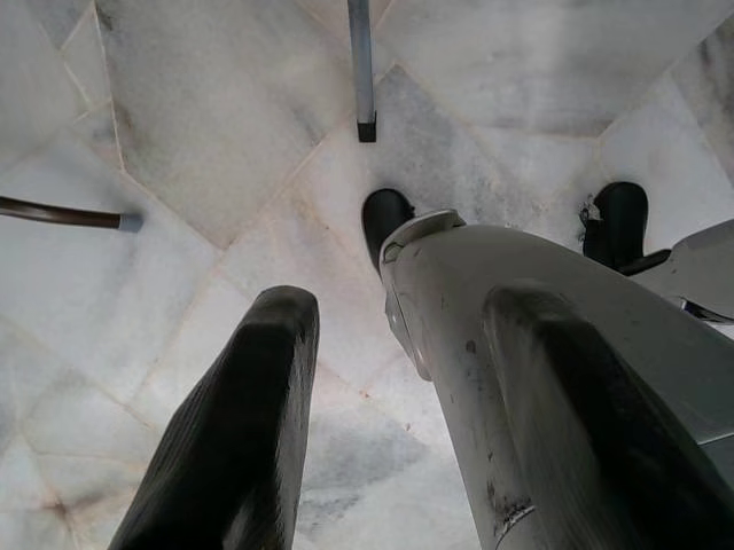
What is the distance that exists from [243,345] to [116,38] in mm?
671

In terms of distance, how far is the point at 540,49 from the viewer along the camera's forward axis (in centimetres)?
57.4

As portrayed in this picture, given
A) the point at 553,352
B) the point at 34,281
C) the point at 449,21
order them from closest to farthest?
the point at 553,352, the point at 449,21, the point at 34,281

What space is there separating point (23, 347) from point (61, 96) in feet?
1.188

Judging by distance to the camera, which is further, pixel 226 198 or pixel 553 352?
pixel 226 198

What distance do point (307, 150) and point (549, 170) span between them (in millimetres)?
314

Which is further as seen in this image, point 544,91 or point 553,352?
point 544,91

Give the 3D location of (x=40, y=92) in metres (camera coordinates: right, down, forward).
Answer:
(-0.429, -0.237, 0.599)

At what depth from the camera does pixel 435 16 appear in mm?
568

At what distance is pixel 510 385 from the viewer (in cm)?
9.1

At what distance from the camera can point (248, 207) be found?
0.619 m

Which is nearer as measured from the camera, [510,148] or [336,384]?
[510,148]

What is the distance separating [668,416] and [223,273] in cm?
62.5

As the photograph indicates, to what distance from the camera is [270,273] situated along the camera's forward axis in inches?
24.99

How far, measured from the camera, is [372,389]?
659mm

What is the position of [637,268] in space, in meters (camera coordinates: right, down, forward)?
(0.308, -0.007, 0.537)

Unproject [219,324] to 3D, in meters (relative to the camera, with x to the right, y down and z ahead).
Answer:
(-0.213, 0.071, 0.652)

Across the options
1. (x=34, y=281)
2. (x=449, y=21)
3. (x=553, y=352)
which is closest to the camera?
(x=553, y=352)

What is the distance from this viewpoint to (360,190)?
0.610 meters

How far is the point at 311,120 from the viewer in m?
0.595

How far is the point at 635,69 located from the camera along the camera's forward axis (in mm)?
579

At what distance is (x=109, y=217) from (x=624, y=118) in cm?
66.9

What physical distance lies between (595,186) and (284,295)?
60.9cm
